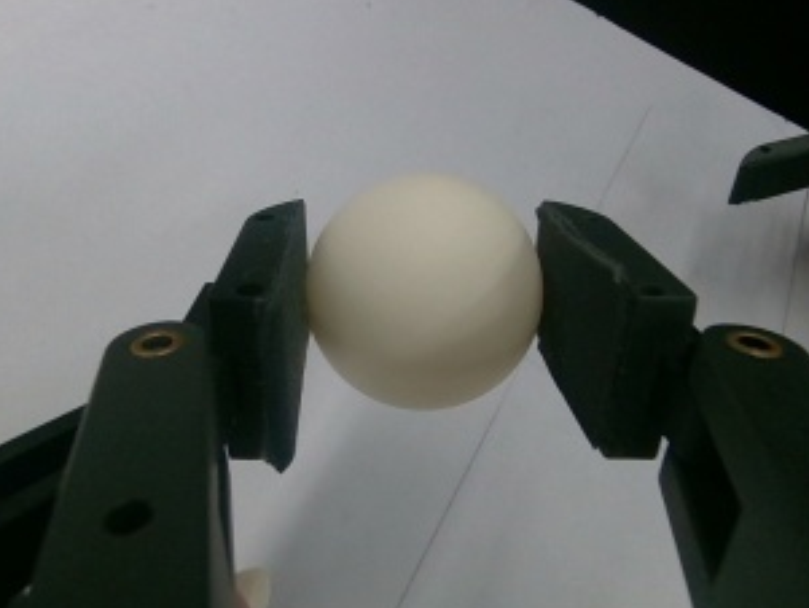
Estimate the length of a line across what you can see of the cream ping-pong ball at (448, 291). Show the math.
Real span: about 4.2 cm
Endpoints: (307, 291), (541, 291)
Span in pixels = 541 - 307 = 234 px
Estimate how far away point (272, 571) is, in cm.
15.0
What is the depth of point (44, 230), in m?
0.184
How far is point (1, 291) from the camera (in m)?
0.170
